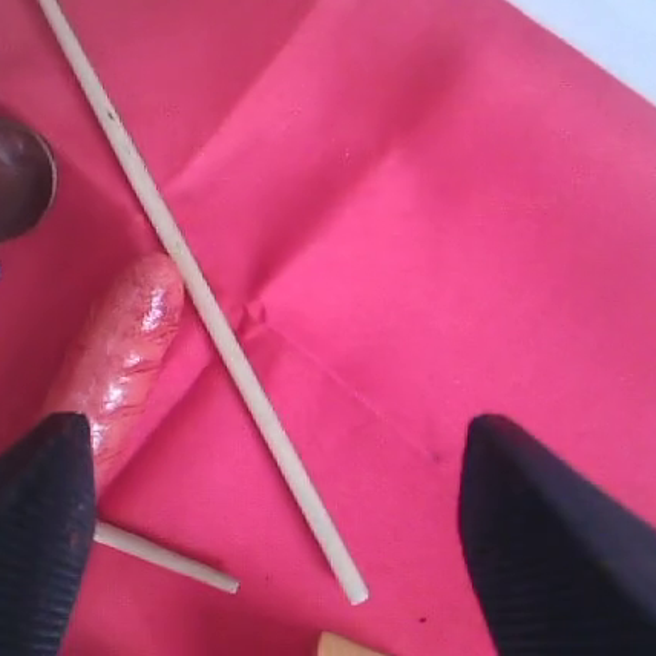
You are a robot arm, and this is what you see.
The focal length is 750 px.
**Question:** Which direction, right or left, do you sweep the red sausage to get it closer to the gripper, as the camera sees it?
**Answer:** right

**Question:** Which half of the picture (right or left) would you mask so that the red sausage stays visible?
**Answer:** right

